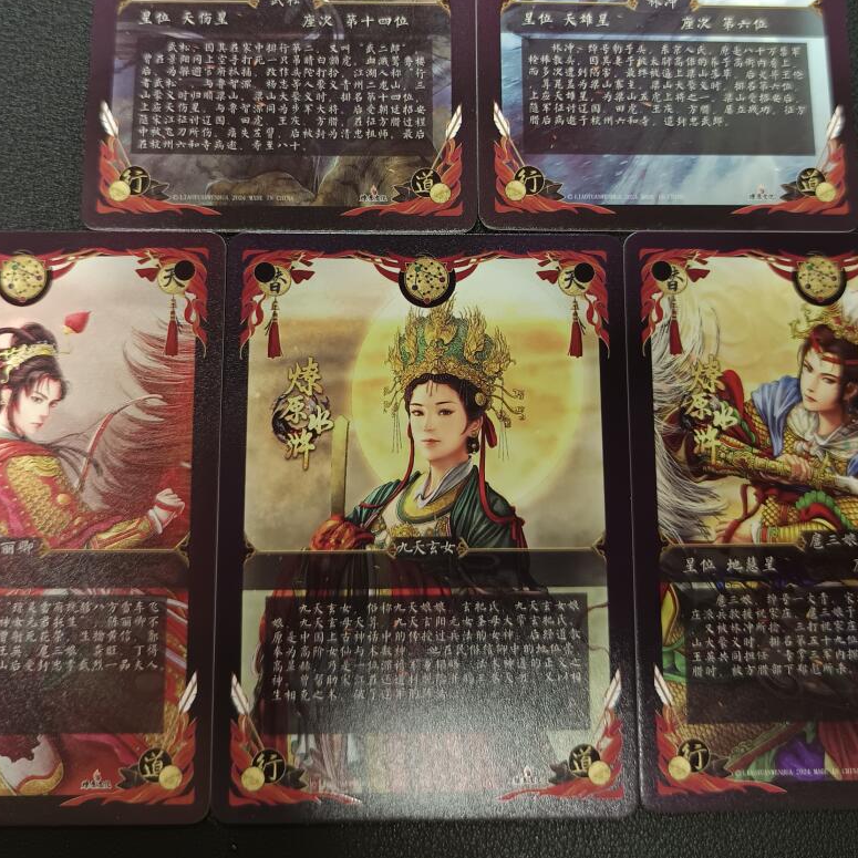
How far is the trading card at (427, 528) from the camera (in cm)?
16.6
